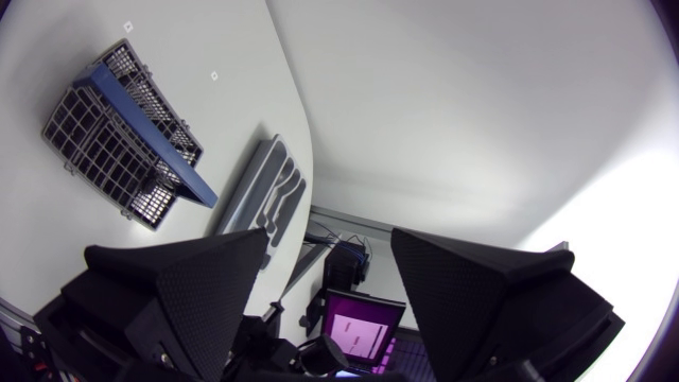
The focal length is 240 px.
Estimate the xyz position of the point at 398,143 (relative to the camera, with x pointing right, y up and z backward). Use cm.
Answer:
(25.2, 10.6, -85.0)

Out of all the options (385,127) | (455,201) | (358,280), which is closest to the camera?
(385,127)

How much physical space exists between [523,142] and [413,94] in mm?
410

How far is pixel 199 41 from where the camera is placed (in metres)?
0.38

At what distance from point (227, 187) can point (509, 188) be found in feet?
3.29

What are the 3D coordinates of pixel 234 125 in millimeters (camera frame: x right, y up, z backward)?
(-230, 115, -547)

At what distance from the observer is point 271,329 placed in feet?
1.01

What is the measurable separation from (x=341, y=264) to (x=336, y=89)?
104.1 cm

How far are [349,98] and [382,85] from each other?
0.431ft

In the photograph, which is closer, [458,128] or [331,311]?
[458,128]

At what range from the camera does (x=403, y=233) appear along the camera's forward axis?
4.01 inches

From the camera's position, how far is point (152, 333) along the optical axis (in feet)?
0.11

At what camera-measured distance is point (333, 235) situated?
1657 millimetres

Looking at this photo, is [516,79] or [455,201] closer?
[516,79]

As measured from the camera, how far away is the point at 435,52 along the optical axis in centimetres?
51.3

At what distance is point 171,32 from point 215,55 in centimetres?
12.9

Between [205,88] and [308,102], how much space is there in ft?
1.52

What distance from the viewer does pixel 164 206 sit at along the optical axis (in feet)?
0.92

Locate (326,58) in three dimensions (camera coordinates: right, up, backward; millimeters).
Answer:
(-10, 343, -667)

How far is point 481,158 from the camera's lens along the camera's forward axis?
0.73m

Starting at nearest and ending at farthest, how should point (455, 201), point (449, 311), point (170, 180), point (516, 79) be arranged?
point (449, 311), point (170, 180), point (516, 79), point (455, 201)

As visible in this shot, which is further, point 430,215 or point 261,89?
point 430,215

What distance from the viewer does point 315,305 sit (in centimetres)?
138.4
